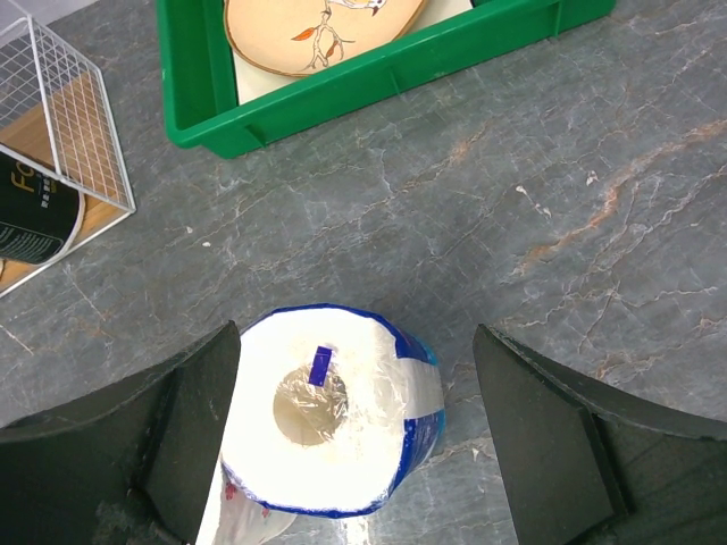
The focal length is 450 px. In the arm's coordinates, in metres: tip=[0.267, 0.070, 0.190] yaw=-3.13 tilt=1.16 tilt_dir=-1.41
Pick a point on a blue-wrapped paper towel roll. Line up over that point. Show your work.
Blue-wrapped paper towel roll: at (336, 409)
Where the gripper would land: (403, 353)
Gap right in the picture ≈ -0.033 m
Gap up in the picture ≈ -0.026 m
Picture right, in the arm's axes = (cos(yaw), sin(yaw)) = (cos(-3.13), sin(-3.13)) = (-1.000, -0.012)
Picture up, in the arm's axes = (-sin(yaw), cos(yaw)) = (0.012, -1.000)
Move = gap right × picture right + gap up × picture up = -0.033 × (-1.000, -0.012) + (-0.026) × (0.012, -1.000) = (0.033, 0.026) m
Goal = tip + move = (0.267, 0.070) + (0.033, 0.026) = (0.300, 0.096) m
Distance to move = √(0.033² + 0.026²) = 0.042 m
Lined up to begin with (within 0.02 m)? 0.042 ≥ 0.02, so no
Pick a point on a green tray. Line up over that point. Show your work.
Green tray: at (324, 93)
Where the gripper would land: (403, 353)
Gap right in the picture ≈ -0.070 m
Gap up in the picture ≈ 0.206 m
Picture right, in the arm's axes = (cos(yaw), sin(yaw)) = (cos(-3.13), sin(-3.13)) = (-1.000, -0.012)
Picture up, in the arm's axes = (-sin(yaw), cos(yaw)) = (0.012, -1.000)
Move = gap right × picture right + gap up × picture up = -0.070 × (-1.000, -0.012) + 0.206 × (0.012, -1.000) = (0.072, -0.205) m
Goal = tip + move = (0.267, 0.070) + (0.072, -0.205) = (0.339, -0.135) m
Distance to move = √(0.072² + (-0.205)²) = 0.217 m
Lined up to begin with (within 0.02 m)? 0.217 ≥ 0.02, so no
